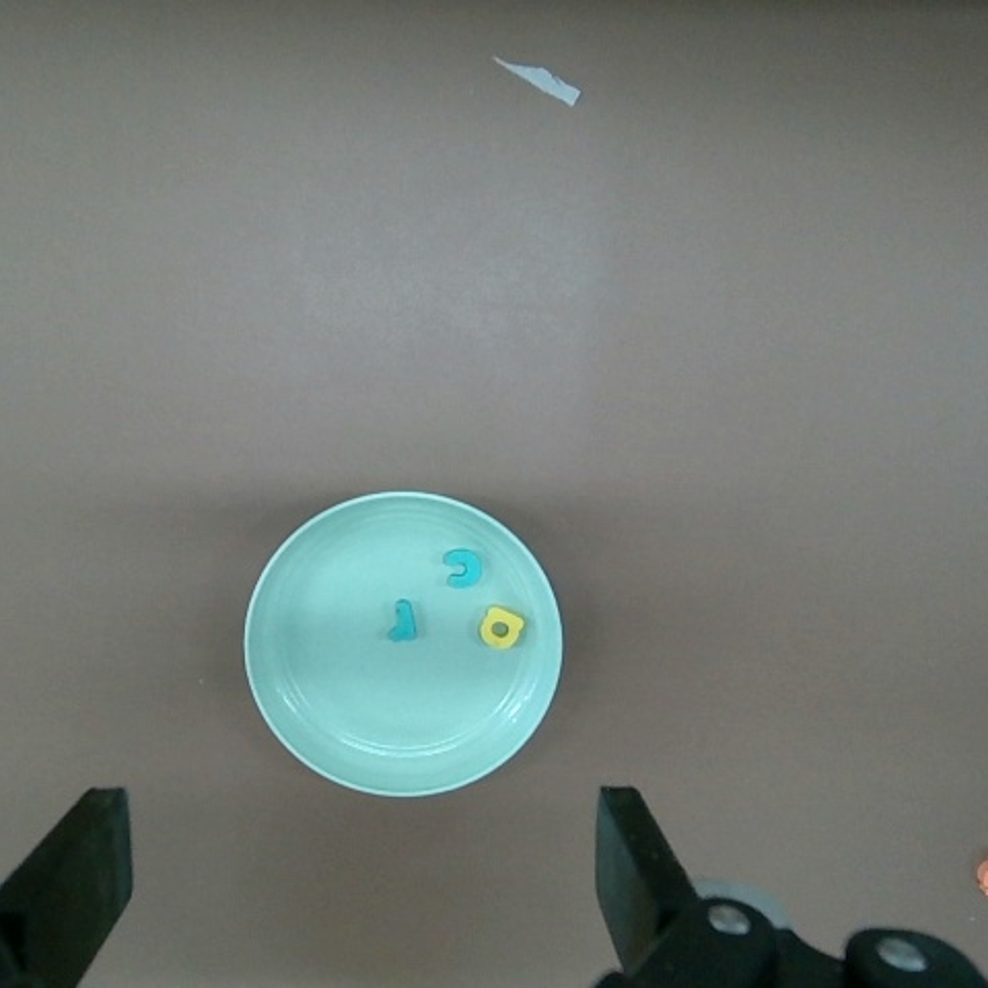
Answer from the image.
What's the remaining forward stroke to the green plate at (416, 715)? A rough figure will do.
35 cm
By how much, and which way, is the green plate off to the side of the gripper? A rough figure will do.
1 cm right
